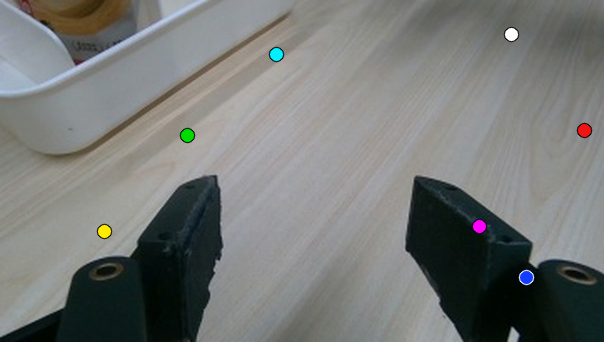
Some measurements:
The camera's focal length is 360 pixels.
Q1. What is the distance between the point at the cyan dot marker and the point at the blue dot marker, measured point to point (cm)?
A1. approx. 22.1 cm

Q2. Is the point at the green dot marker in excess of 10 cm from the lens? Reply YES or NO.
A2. YES

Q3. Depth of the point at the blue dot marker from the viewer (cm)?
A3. approx. 7.1 cm

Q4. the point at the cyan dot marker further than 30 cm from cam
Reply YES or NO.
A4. NO

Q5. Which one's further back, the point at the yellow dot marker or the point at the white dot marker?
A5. the point at the white dot marker

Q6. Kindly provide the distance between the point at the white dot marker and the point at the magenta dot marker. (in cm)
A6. approx. 27.9 cm

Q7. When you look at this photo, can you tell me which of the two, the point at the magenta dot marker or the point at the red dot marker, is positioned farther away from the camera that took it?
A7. the point at the red dot marker

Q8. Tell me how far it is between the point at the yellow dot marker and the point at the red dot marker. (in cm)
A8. approx. 27.9 cm

